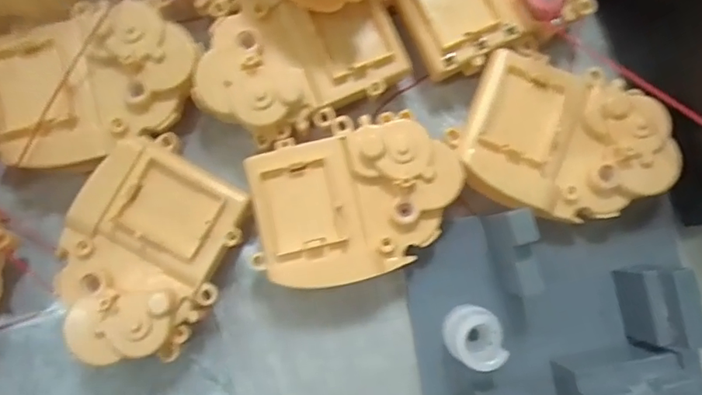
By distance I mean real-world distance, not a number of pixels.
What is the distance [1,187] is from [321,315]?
17.6 cm

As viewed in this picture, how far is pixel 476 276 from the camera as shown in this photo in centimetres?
26.8

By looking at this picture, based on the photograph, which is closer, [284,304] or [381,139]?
[381,139]

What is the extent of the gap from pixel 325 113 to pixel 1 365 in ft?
0.664

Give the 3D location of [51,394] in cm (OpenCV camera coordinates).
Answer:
(-14.8, 9.7, 26.6)

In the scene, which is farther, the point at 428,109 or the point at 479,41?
the point at 428,109

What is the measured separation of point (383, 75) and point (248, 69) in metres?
0.064

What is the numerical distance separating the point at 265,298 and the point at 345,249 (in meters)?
0.055

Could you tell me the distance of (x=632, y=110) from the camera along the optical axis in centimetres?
24.9

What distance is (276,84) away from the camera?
0.813 feet

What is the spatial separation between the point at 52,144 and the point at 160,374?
4.80 inches

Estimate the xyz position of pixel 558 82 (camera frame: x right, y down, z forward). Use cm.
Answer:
(10.0, -5.5, 25.8)

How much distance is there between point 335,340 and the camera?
273 millimetres

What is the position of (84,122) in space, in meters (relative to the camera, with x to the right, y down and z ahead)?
(-0.126, -0.035, 0.254)

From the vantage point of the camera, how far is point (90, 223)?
24.5 cm

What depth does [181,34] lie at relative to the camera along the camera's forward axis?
0.255m

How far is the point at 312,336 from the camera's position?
273 mm

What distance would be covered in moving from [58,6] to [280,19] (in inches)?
4.15

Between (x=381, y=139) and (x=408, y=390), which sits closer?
(x=381, y=139)

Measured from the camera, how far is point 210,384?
0.882 feet

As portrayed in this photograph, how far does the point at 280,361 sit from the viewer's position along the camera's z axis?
10.67 inches
